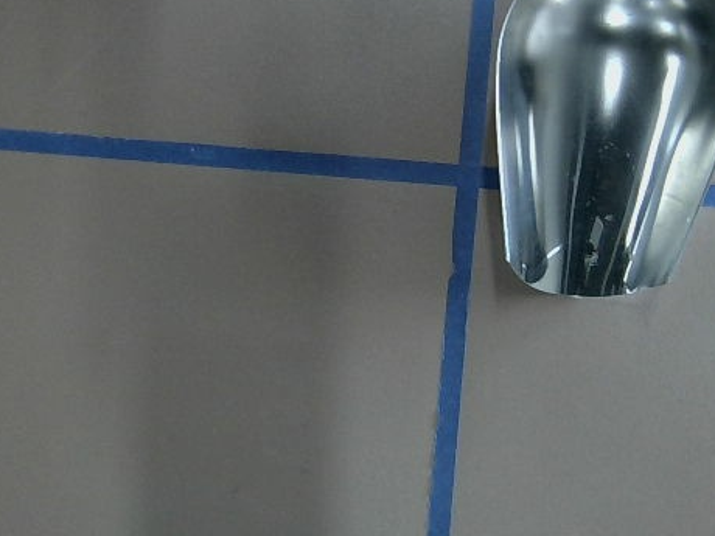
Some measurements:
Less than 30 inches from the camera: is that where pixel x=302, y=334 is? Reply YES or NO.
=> YES
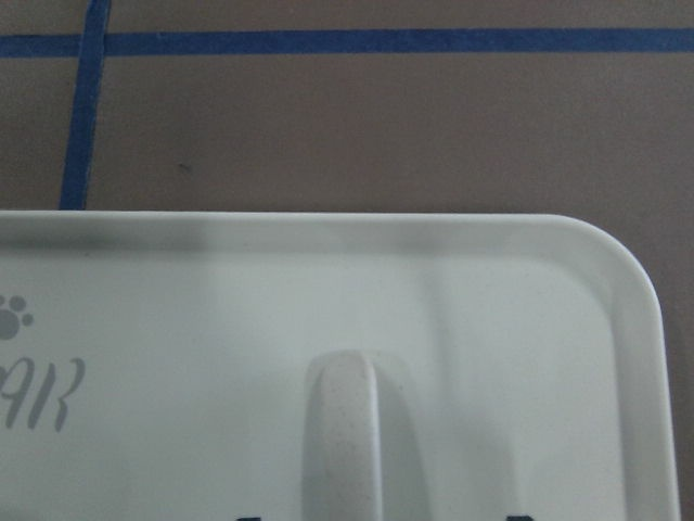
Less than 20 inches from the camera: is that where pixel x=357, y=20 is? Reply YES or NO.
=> YES
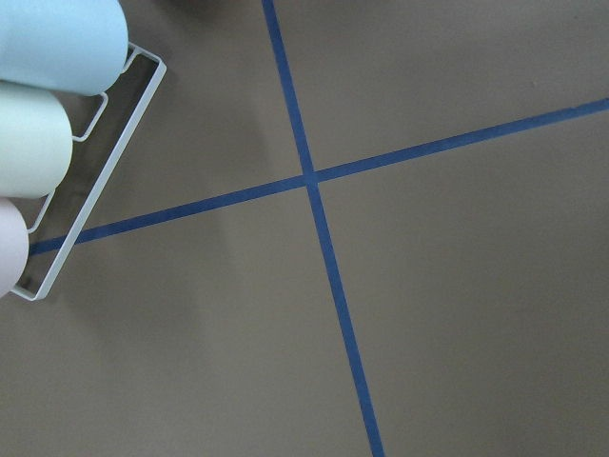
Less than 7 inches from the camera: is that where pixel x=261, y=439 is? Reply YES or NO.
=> NO
